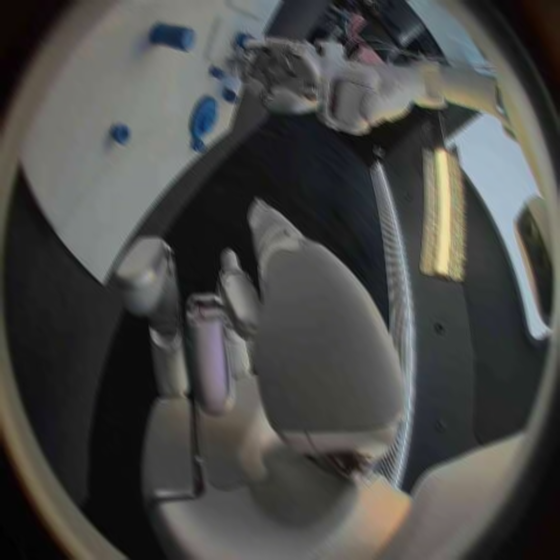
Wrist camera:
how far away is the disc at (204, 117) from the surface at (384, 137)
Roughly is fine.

3.3 m.

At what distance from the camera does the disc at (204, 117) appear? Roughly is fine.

0.2 m.

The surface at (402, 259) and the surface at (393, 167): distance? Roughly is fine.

1.6 m.

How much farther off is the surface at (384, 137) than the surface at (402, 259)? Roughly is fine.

0.5 m.

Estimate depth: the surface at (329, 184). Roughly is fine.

1.4 m.

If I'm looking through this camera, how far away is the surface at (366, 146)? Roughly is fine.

2.3 m.

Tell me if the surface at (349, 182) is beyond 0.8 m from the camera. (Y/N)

Y.

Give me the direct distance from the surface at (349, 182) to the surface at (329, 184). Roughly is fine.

0.5 m.

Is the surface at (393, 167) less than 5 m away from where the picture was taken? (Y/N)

Y.

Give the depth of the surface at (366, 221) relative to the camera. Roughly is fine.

1.6 m.

